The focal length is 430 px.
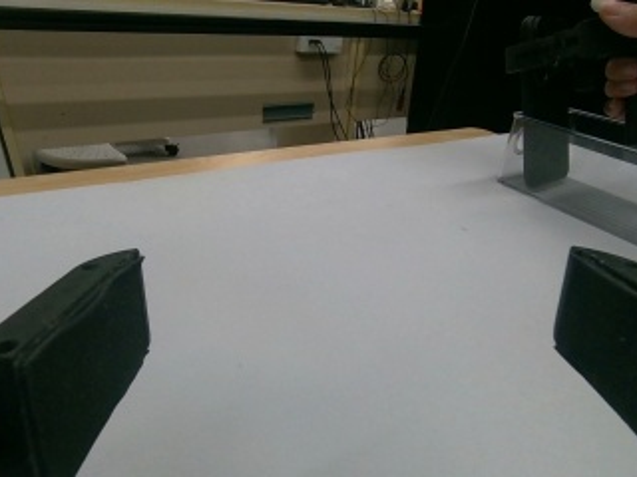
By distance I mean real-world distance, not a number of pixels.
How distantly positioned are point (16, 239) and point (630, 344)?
13.59 inches

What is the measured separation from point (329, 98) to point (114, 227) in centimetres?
147.2

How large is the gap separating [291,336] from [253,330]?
0.070 ft

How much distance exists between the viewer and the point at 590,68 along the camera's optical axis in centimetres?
38.1

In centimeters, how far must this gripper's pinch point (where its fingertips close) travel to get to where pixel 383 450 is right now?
10.8

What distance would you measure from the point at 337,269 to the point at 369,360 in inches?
3.34

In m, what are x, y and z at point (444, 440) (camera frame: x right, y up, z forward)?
(0.055, -0.088, 0.189)

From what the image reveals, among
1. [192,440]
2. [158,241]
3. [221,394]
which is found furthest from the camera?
[158,241]

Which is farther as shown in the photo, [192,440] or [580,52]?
[580,52]

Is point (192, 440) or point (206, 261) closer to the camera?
point (192, 440)

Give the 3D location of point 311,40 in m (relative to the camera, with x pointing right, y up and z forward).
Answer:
(-0.025, 0.692, 1.507)

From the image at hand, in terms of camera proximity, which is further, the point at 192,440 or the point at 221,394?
the point at 221,394

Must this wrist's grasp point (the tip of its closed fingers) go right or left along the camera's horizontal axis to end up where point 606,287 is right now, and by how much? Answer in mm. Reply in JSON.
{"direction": "right", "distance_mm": 47}

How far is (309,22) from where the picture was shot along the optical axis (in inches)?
45.85

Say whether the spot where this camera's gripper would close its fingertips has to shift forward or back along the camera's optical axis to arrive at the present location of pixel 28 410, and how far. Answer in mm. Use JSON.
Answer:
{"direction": "back", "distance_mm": 59}

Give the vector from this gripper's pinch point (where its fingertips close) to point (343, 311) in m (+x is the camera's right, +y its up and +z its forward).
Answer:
(0.009, -0.036, 0.146)

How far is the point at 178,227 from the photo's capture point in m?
0.330

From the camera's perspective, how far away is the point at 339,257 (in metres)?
0.312

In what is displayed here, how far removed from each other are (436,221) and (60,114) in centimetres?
127.6

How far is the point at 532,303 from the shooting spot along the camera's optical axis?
0.284m

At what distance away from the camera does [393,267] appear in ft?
1.009

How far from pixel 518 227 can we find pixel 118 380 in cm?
37.0

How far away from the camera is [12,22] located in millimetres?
836

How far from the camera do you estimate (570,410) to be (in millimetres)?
209

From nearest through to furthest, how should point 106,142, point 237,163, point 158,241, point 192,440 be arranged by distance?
1. point 192,440
2. point 158,241
3. point 237,163
4. point 106,142

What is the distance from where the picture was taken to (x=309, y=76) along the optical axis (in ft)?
5.218

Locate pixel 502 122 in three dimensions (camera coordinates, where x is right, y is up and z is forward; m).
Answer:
(0.563, 0.356, 1.335)
